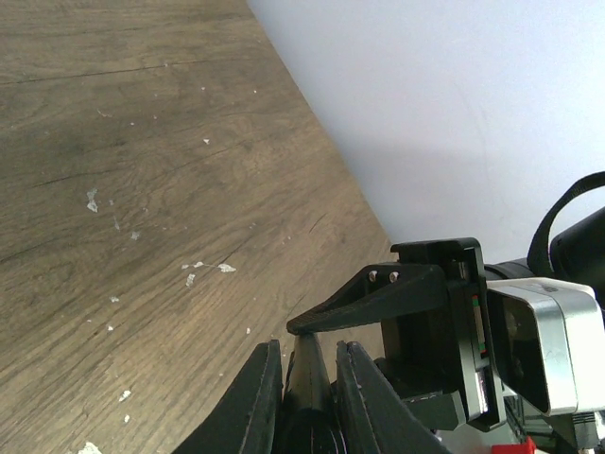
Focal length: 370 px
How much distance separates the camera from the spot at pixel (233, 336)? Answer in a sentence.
The depth is 0.382 metres.

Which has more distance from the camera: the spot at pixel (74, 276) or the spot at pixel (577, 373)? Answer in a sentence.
The spot at pixel (74, 276) is more distant.

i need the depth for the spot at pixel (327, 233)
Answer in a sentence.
The spot at pixel (327, 233) sits about 0.600 metres away.

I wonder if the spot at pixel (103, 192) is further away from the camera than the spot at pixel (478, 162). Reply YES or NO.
NO

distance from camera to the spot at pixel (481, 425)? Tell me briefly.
0.190 metres.

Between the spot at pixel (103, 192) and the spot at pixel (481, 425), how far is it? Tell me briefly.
Close to 0.337 metres.

